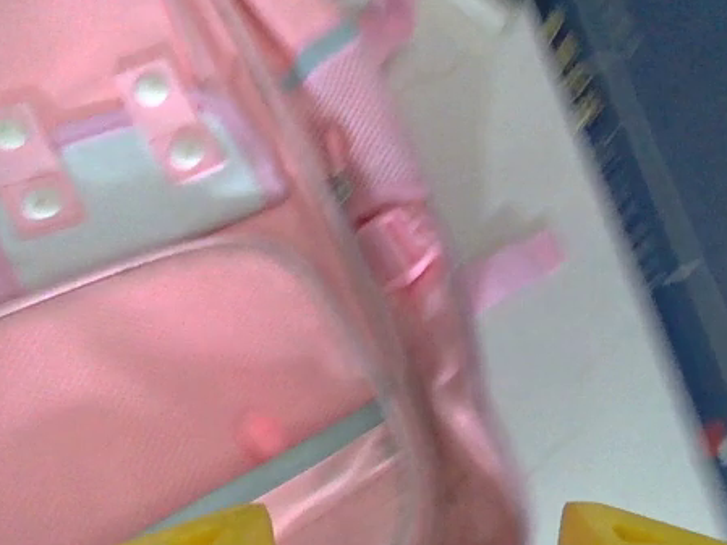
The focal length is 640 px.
Find which of point 480,291 and point 450,397 lies farther from the camera.
point 480,291
Camera-wise, point 331,544 or point 33,256, which is closer?
point 331,544
How far from the camera would you say point 311,348 is (centimetres)?
about 24 centimetres
Point 195,371 is how far from the camera (centimetres)?
about 23 centimetres
How much is the distance from point 174,435 to point 311,348 (centimetres)?
about 6 centimetres
Could you work out the distance between point 480,291 and point 33,256 (centimetres)?
about 23 centimetres
Using depth, how far is point 331,544 from point 195,371 (centimetres)?
about 8 centimetres
depth of point 174,435
[centimetres]
about 22 centimetres
